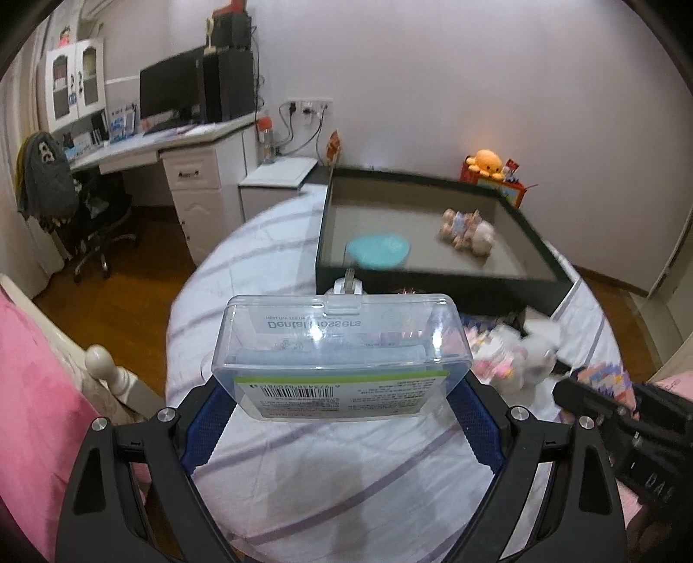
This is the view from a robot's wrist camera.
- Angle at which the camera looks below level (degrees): 43
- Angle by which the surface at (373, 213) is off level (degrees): 2
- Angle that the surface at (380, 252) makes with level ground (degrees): 1
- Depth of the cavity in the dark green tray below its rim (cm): 5
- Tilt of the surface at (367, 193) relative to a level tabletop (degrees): 76
